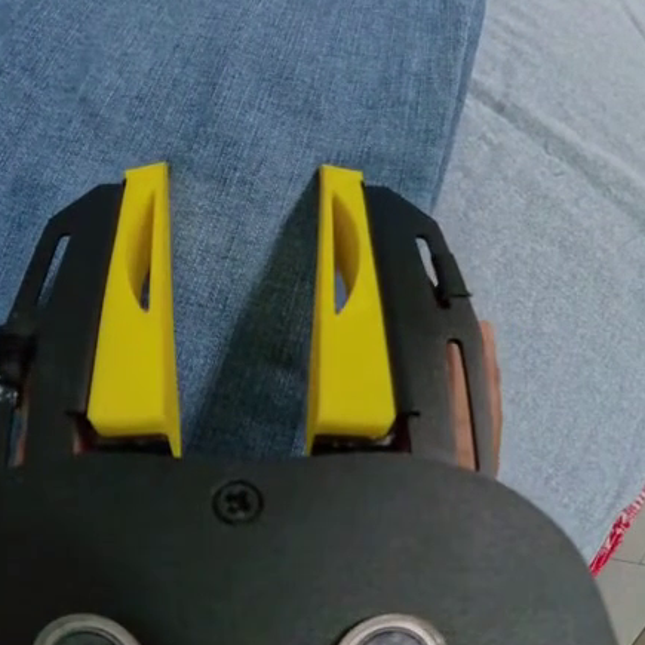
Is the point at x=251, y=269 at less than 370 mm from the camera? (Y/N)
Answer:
Y
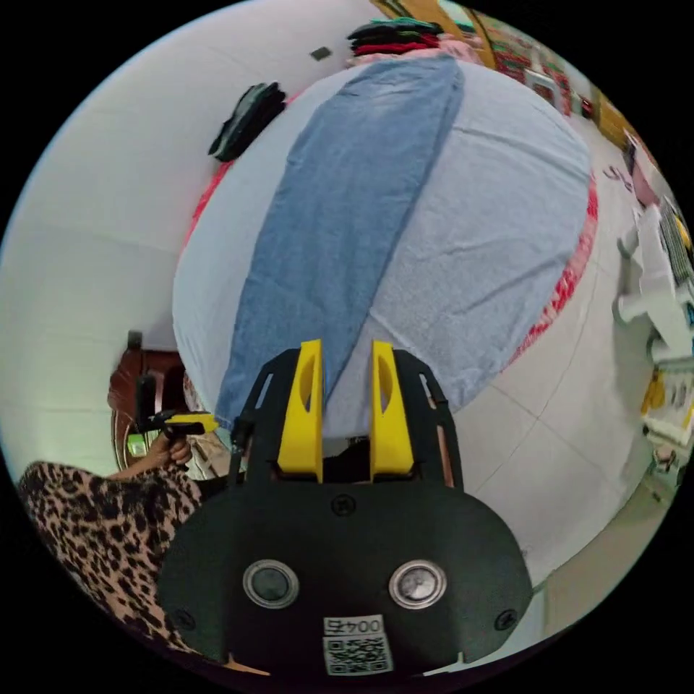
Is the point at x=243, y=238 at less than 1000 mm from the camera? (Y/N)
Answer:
Y
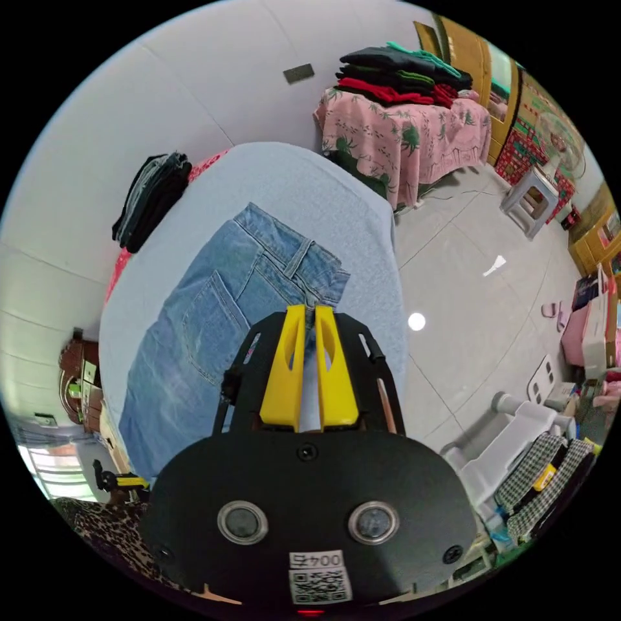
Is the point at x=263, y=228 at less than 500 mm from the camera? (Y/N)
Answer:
Y
